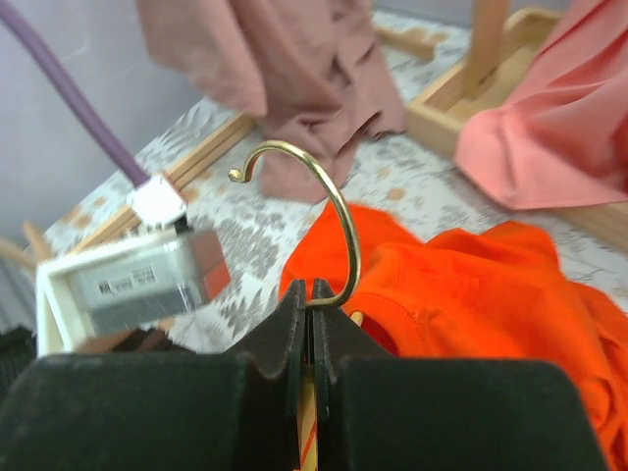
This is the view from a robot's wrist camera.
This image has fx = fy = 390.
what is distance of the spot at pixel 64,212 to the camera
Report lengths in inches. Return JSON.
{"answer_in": 24.1}

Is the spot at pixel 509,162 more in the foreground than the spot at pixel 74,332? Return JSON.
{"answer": false}

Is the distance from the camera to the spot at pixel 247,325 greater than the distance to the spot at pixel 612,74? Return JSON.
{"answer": true}

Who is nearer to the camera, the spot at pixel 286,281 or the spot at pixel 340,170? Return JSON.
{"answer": "spot at pixel 286,281"}

